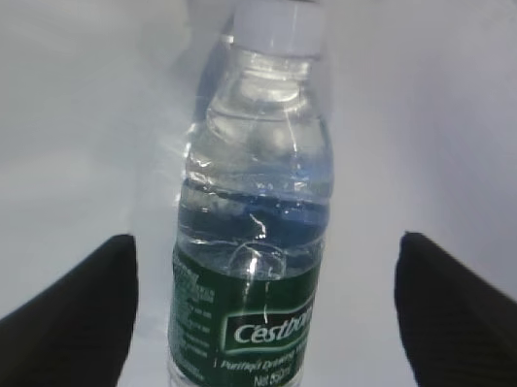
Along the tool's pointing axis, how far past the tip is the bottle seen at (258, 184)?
1.9 in
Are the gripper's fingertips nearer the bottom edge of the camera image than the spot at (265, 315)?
no
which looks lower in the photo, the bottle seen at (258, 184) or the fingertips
the fingertips
